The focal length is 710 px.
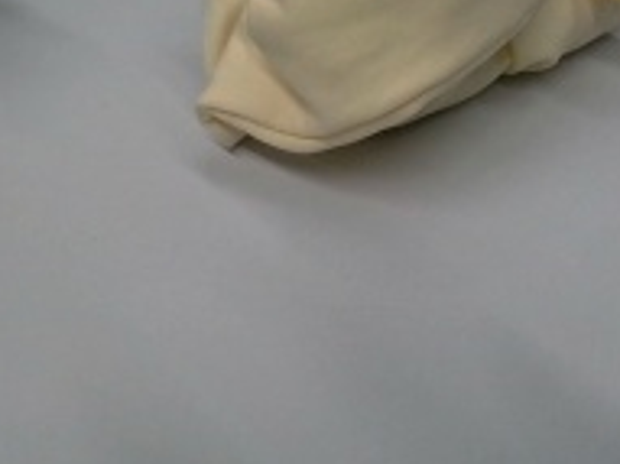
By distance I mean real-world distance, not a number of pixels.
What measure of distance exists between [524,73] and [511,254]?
91 millimetres

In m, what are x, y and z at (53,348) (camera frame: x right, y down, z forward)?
(-0.071, 0.032, 0.188)

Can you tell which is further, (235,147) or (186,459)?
(235,147)

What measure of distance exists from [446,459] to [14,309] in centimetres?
12.6

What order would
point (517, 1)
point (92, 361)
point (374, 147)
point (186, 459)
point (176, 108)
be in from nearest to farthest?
1. point (186, 459)
2. point (92, 361)
3. point (517, 1)
4. point (374, 147)
5. point (176, 108)

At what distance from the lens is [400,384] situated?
0.572ft

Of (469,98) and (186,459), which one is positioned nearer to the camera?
(186,459)

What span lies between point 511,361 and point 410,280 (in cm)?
3.5

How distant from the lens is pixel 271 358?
18.2 centimetres

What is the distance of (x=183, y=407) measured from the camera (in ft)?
0.568

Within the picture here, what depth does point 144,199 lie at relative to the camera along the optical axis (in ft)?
0.751

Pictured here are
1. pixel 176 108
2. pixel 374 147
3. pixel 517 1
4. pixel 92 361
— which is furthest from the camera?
pixel 176 108

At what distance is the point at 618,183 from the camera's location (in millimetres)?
220

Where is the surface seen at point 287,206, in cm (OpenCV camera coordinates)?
(-0.8, -0.8, 22.2)

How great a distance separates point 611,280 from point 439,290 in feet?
0.145

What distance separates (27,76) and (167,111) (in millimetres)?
74

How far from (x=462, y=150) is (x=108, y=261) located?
11.8 cm

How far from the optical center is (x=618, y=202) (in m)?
0.214

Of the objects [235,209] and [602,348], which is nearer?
[602,348]

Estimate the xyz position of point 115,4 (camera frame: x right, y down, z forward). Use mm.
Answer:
(-93, -108, 329)

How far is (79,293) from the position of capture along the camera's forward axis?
20.2 centimetres

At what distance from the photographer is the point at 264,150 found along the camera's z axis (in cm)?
24.2

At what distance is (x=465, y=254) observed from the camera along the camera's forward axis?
0.203 m
